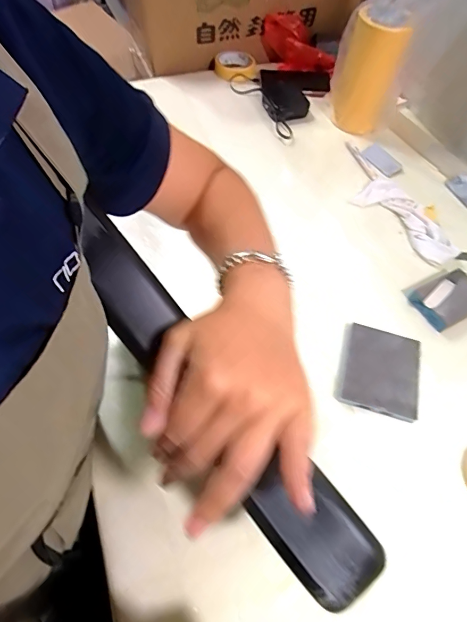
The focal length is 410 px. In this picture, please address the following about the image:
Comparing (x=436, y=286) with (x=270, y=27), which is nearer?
(x=436, y=286)

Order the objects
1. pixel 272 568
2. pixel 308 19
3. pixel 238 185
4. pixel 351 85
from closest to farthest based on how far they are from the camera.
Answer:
pixel 238 185, pixel 272 568, pixel 351 85, pixel 308 19

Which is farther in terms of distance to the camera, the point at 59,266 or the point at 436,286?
the point at 436,286

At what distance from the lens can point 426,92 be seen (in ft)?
2.81

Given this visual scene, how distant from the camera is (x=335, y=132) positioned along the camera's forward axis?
0.84 metres

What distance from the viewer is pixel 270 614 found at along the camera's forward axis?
1.310ft

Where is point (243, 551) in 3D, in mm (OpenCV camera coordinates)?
(11, 254, 431)

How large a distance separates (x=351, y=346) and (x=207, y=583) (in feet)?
1.09

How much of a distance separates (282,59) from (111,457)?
950 millimetres

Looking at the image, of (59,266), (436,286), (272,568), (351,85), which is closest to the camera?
(59,266)

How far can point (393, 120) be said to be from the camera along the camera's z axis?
0.86 meters

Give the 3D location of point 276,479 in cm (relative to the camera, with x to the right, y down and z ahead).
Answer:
(2.2, 8.7, 21.1)

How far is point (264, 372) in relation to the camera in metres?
0.22

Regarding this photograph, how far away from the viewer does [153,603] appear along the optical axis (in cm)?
41.1

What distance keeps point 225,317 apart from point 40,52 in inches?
6.88

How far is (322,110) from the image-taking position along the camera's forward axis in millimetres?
895

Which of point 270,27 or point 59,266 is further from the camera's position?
point 270,27

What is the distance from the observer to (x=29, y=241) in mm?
196

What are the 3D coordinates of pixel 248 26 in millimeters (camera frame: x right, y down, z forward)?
(34, -637, 913)

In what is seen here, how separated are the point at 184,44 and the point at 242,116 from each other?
224 mm

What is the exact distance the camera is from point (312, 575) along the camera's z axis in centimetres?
19.7

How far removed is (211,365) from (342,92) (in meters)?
0.78

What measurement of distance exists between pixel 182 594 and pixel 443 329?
1.565 ft
